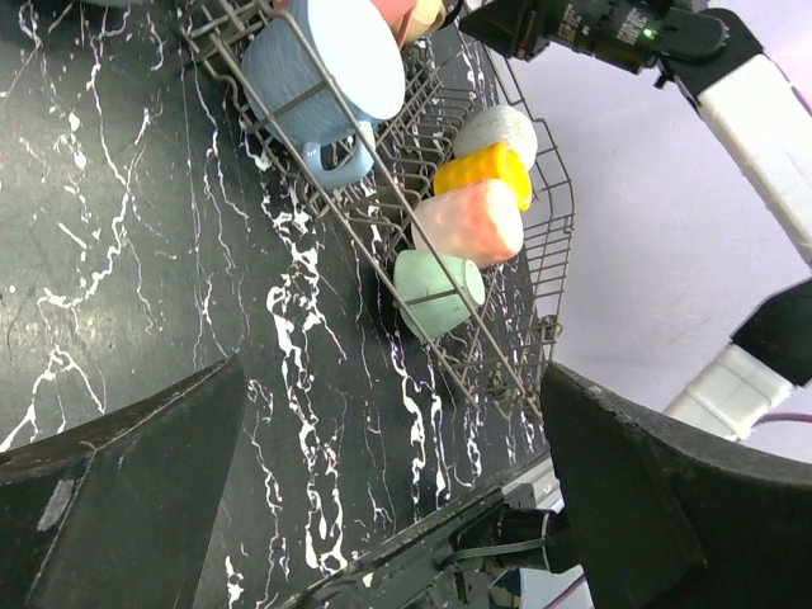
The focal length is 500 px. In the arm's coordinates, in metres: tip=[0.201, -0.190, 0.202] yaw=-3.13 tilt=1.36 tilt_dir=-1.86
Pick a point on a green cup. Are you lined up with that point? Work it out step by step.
Green cup: at (424, 286)
Going straight down, the gripper lands at: (95, 414)
Offset right in the image: about 0.226 m
Offset up in the image: about 0.130 m
Image right, in the arm's axes = (cos(yaw), sin(yaw)) = (cos(-3.13), sin(-3.13)) = (-1.000, -0.012)
Image up, in the arm's axes = (-sin(yaw), cos(yaw)) = (0.012, -1.000)
Move = offset right * image right + offset up * image up = 0.226 * (-1.000, -0.012) + 0.130 * (0.012, -1.000) = (-0.224, -0.133) m
New position = tip + move = (0.201, -0.190) + (-0.224, -0.133) = (-0.023, -0.323) m
Length of the move = sqrt((-0.224)^2 + (-0.133)^2) = 0.261 m
Lined up (within 0.02 m)? 0.261 >= 0.02, so no
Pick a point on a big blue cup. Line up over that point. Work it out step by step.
Big blue cup: at (348, 32)
Going straight down, the gripper lands at: (95, 414)
Offset right in the image: about 0.072 m
Offset up in the image: about 0.259 m
Image right, in the arm's axes = (cos(yaw), sin(yaw)) = (cos(-3.13), sin(-3.13)) = (-1.000, -0.012)
Image up, in the arm's axes = (-sin(yaw), cos(yaw)) = (0.012, -1.000)
Move = offset right * image right + offset up * image up = 0.072 * (-1.000, -0.012) + 0.259 * (0.012, -1.000) = (-0.069, -0.260) m
New position = tip + move = (0.201, -0.190) + (-0.069, -0.260) = (0.132, -0.450) m
Length of the move = sqrt((-0.069)^2 + (-0.260)^2) = 0.269 m
Already lined up (within 0.02 m)? 0.269 >= 0.02, so no
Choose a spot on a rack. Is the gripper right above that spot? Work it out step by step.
Rack: at (368, 206)
Going straight down, the gripper lands at: (95, 414)
Offset right in the image: about 0.209 m
Offset up in the image: about 0.220 m
Image right, in the arm's axes = (cos(yaw), sin(yaw)) = (cos(-3.13), sin(-3.13)) = (-1.000, -0.012)
Image up, in the arm's axes = (-sin(yaw), cos(yaw)) = (0.012, -1.000)
Move = offset right * image right + offset up * image up = 0.209 * (-1.000, -0.012) + 0.220 * (0.012, -1.000) = (-0.206, -0.223) m
New position = tip + move = (0.201, -0.190) + (-0.206, -0.223) = (-0.005, -0.413) m
Length of the move = sqrt((-0.206)^2 + (-0.223)^2) = 0.304 m
Lined up (within 0.02 m)? 0.304 >= 0.02, so no
